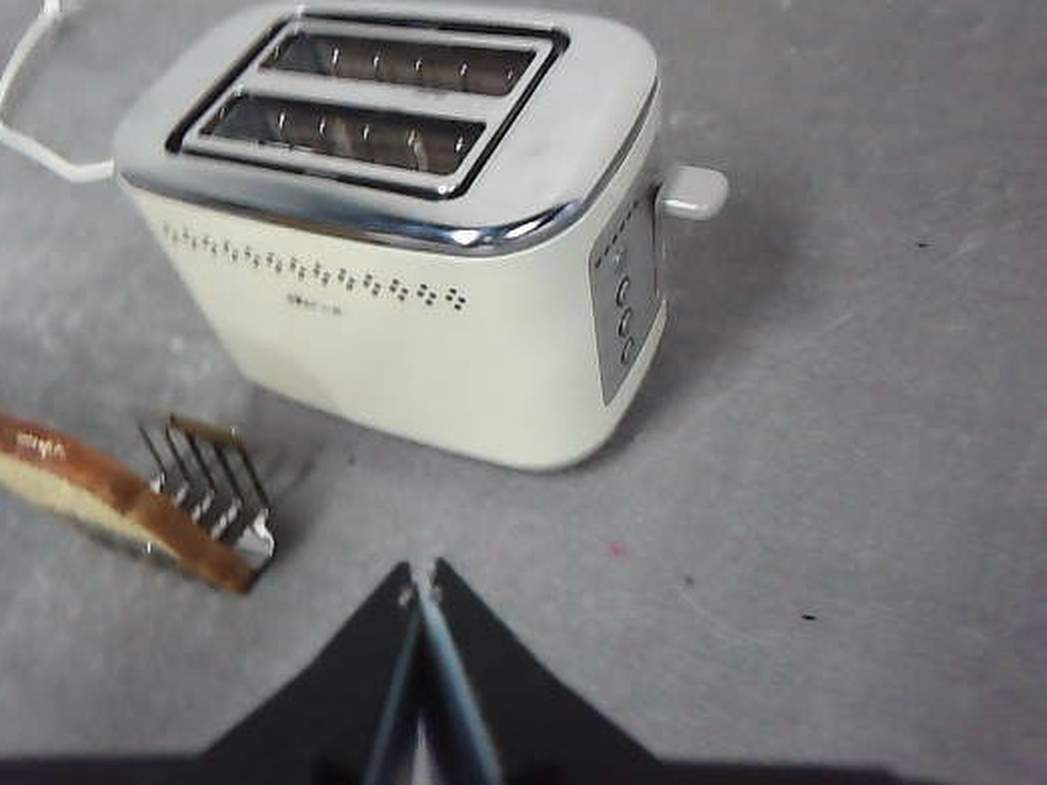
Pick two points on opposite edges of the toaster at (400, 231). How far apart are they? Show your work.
Real span ≈ 21.8 cm
Endpoints: (348, 420), (464, 7)
Span in pixels = √((464 − 348)² + (420 − 7)²) = 429 px
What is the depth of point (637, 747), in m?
0.083
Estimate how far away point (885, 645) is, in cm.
39.3
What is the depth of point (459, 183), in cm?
35.7
